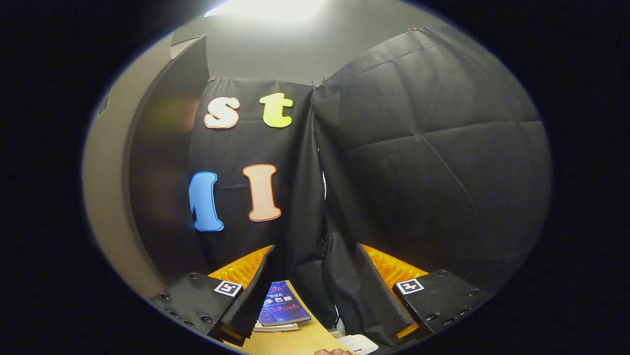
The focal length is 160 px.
I want to know how far point [214, 145] is from the camera.
about 23.8 inches
What depth does the camera see point [366, 163] at?
about 20.5 inches
Work out which of point [424, 225] and point [244, 160] is closer to the camera.
point [424, 225]
What is the depth value of point [348, 197]?
about 24.3 inches
